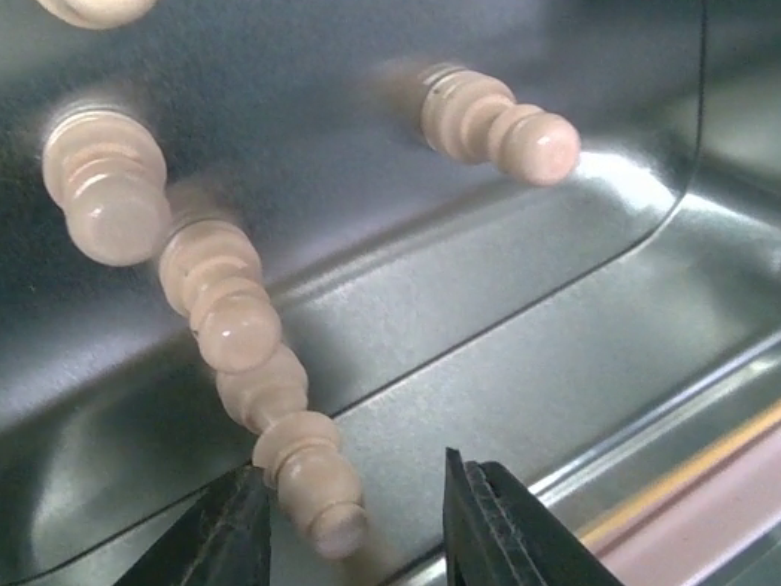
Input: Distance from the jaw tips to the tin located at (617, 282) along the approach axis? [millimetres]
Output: ~62 mm
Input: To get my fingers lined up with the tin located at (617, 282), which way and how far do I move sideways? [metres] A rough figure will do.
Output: right 0.06 m
